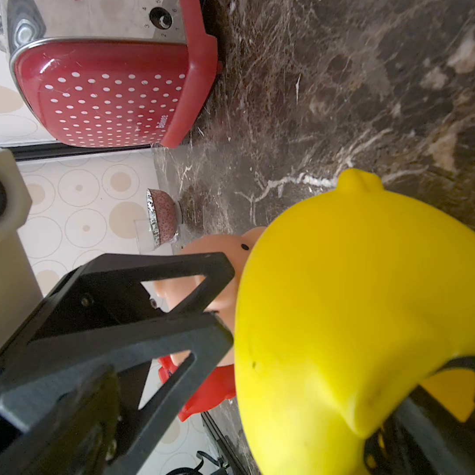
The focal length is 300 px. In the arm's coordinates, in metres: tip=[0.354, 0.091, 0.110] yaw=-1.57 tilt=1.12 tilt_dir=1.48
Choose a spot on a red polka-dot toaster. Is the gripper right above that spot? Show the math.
Red polka-dot toaster: at (109, 94)
Spot straight below the gripper: (248, 378)
Offset right in the picture ≈ -0.285 m
Offset up in the picture ≈ 0.073 m
Picture right, in the arm's axes = (cos(yaw), sin(yaw)) = (cos(-1.57), sin(-1.57)) = (0.001, -1.000)
Picture up, in the arm's axes = (-sin(yaw), cos(yaw)) = (1.000, 0.001)
Move = offset right · picture right + offset up · picture up = -0.285 · (0.001, -1.000) + 0.073 · (1.000, 0.001) = (0.073, 0.285) m
Target = tip + move = (0.354, 0.091) + (0.073, 0.285) = (0.427, 0.376) m
Distance to move = √(0.073² + 0.285²) = 0.294 m
Lined up (within 0.02 m)? 0.294 ≥ 0.02, so no
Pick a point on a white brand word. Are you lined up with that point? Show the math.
White brand word: at (162, 123)
Spot straight below the gripper: (248, 378)
Offset right in the picture ≈ -0.358 m
Offset up in the picture ≈ 0.035 m
Picture right, in the arm's axes = (cos(yaw), sin(yaw)) = (cos(-1.57), sin(-1.57)) = (0.001, -1.000)
Picture up, in the arm's axes = (-sin(yaw), cos(yaw)) = (1.000, 0.001)
Move = offset right · picture right + offset up · picture up = -0.358 · (0.001, -1.000) + 0.035 · (1.000, 0.001) = (0.035, 0.358) m
Target = tip + move = (0.354, 0.091) + (0.035, 0.358) = (0.389, 0.449) m
Distance to move = √(0.035² + 0.358²) = 0.360 m
Lined up (within 0.02 m)? 0.360 ≥ 0.02, so no
